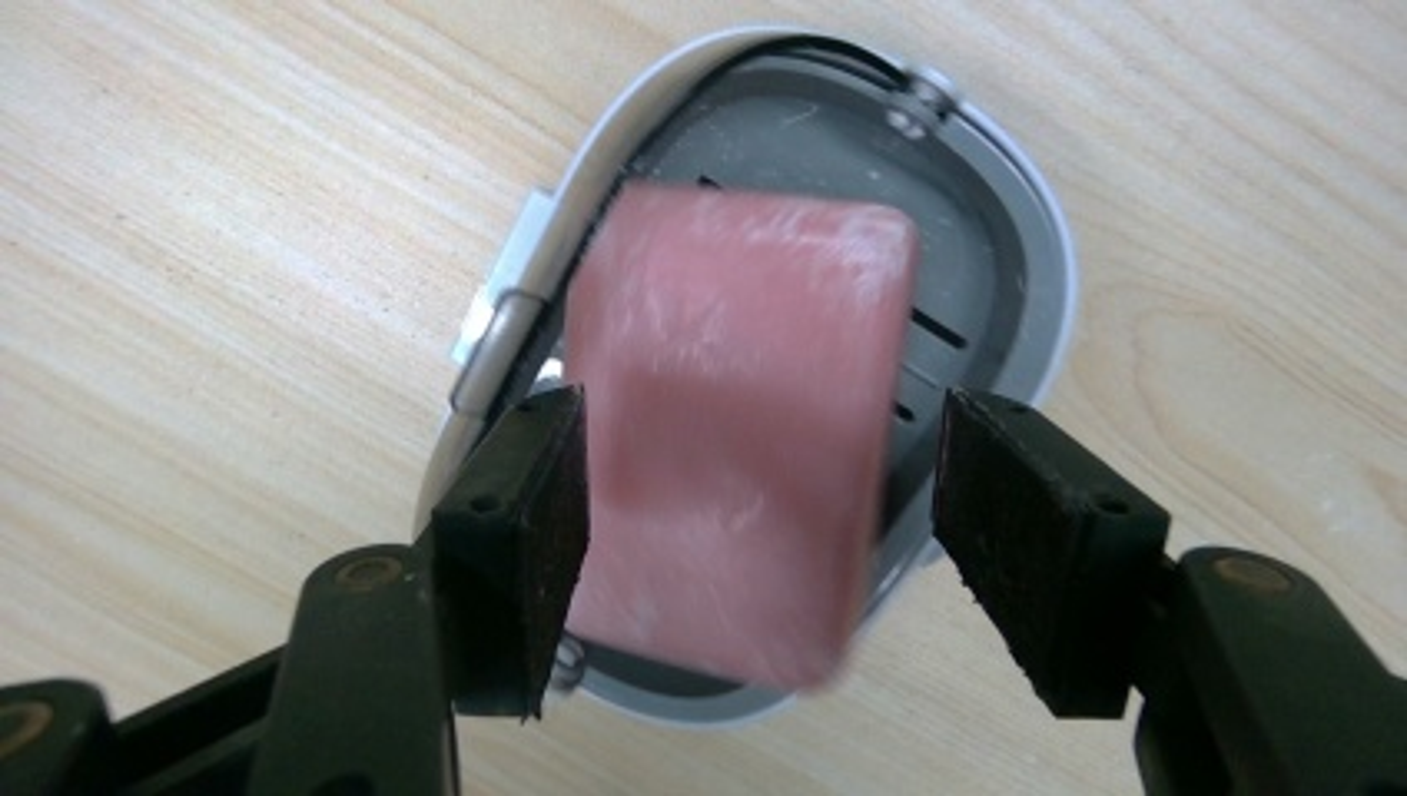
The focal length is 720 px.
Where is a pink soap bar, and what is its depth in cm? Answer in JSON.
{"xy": [741, 293], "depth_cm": 11.7}
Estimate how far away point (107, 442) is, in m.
0.190
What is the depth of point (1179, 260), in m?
0.162
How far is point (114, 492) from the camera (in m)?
0.194
